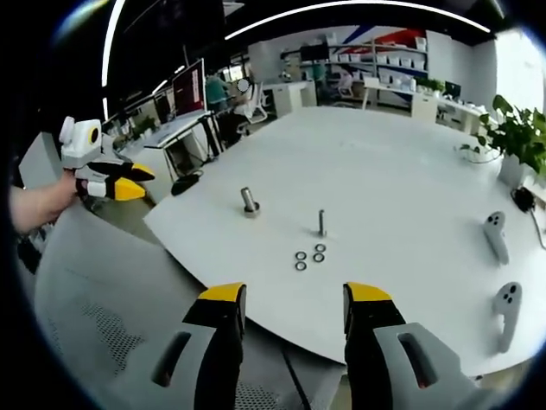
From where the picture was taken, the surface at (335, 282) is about 243 mm away.
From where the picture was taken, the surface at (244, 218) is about 393 mm away.
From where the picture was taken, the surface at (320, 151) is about 558 mm away.
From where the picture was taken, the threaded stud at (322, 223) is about 292 mm away.
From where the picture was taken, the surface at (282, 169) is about 519 mm away.
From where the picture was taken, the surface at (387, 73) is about 3218 mm away.
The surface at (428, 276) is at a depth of 194 mm.
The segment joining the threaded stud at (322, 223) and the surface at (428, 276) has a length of 208 mm.
